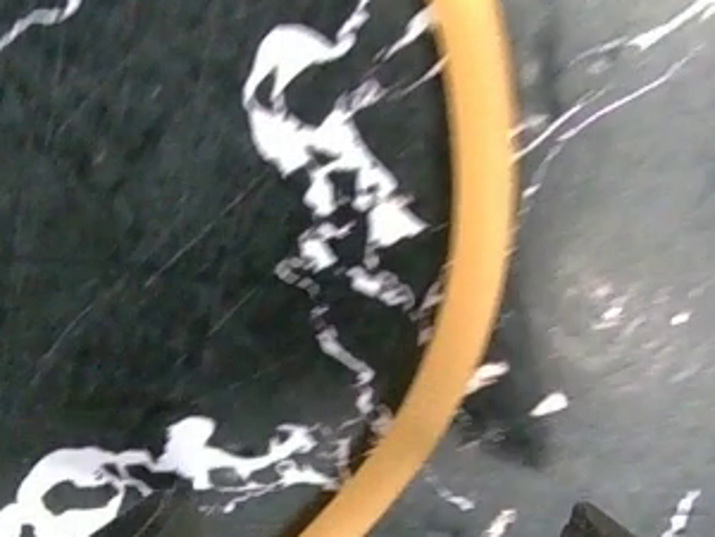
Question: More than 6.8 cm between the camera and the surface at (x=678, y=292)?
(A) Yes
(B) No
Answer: A

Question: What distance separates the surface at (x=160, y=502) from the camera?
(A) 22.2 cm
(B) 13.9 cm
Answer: B

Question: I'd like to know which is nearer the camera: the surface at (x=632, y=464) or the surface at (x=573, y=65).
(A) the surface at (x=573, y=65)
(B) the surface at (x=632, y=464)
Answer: A

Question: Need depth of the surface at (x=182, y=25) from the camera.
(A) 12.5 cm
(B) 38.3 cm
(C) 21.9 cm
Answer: A

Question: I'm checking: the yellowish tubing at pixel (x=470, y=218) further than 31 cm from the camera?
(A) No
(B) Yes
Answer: A

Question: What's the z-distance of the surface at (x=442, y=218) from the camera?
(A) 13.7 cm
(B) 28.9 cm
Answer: A

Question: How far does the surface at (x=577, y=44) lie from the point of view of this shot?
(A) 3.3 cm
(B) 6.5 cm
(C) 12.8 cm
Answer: C

